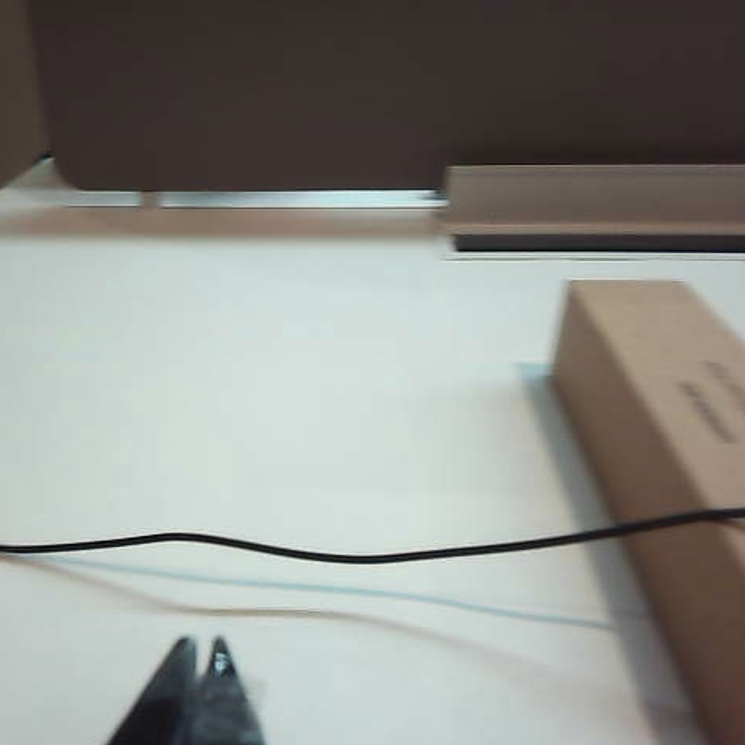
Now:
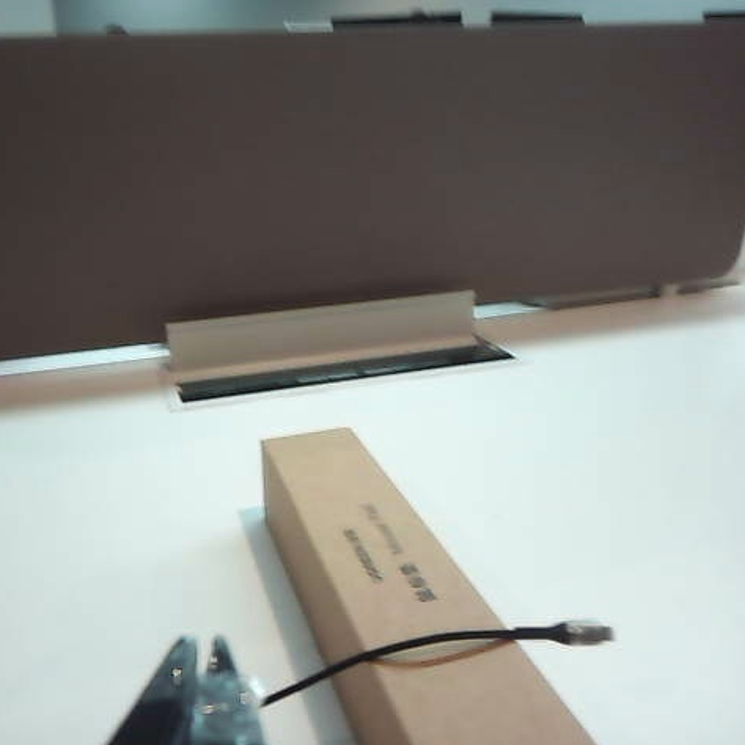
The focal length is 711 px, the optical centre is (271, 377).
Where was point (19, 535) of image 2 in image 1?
[282, 345]
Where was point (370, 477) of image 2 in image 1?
[714, 334]
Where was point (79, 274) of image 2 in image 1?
[365, 101]
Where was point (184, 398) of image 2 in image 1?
[460, 248]
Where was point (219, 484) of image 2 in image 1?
[495, 334]
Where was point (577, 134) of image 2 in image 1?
out of view
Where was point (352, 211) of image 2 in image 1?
[706, 47]
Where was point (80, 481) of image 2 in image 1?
[344, 309]
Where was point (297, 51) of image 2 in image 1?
out of view
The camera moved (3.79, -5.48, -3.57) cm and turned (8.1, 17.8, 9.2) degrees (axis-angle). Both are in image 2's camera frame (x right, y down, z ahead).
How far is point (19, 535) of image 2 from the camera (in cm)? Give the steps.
In image 1: (282, 345)
Lens distortion: small
With the camera's turn undone = (282, 345) rotated by (-8.1, -17.8, -9.2) degrees = (58, 464)
Shift in y = 464 - 535 = -71 px
Pixels from centre = 464 - 377 = 87 px
Depth = (focal length · move down - pixels from centre · move ahead) / shift = (711 · (-5.48) - 87 · (-3.57)) / (-71) = (-3896.28 - (-310.59)) / (-71) = -3585.69 / (-71) = 50.5 cm
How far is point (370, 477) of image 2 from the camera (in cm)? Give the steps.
In image 1: (714, 334)
Lens distortion: small
With the camera's turn undone = (714, 334) rotated by (-8.1, -17.8, -9.2) degrees = (446, 389)
Shift in y = 389 - 477 = -88 px
Pixels from centre = 389 - 377 = 12 px
Depth = (focal length · move down - pixels from centre · move ahead) / shift = (711 · (-5.48) - 12 · (-3.57)) / (-88) = (-3896.28 - (-42.84)) / (-88) = -3853.44 / (-88) = 43.8 cm
